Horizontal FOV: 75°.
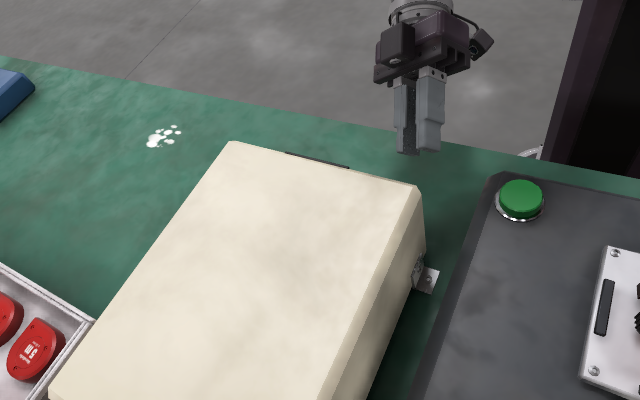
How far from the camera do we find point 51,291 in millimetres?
599

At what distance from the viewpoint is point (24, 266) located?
25.17 inches

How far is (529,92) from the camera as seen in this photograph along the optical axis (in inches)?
64.06

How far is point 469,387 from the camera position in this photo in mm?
351

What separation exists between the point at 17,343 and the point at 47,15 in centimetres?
352.3

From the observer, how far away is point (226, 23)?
2.479m

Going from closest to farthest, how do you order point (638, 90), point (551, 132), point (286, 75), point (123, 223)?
1. point (123, 223)
2. point (638, 90)
3. point (551, 132)
4. point (286, 75)

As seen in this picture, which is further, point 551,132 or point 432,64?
point 551,132

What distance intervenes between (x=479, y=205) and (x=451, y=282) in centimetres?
9.6

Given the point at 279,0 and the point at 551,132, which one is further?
the point at 279,0

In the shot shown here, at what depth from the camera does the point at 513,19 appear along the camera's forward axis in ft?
6.187

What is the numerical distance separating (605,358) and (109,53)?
294.7 cm

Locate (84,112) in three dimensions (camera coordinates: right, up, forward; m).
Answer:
(-0.470, 0.175, 0.839)

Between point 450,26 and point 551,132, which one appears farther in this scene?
point 551,132

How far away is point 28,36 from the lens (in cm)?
306.1

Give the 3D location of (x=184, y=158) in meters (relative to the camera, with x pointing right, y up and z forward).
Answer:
(-0.222, 0.068, 0.689)

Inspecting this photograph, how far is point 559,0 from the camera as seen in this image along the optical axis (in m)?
1.883

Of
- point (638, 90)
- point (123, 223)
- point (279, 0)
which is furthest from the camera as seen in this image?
point (279, 0)

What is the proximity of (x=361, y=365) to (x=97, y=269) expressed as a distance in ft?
1.403

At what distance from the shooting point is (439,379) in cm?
36.0

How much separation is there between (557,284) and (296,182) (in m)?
0.261

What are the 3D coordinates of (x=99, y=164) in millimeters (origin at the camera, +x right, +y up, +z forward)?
(-385, 62, 734)

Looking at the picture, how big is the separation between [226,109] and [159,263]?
0.389m
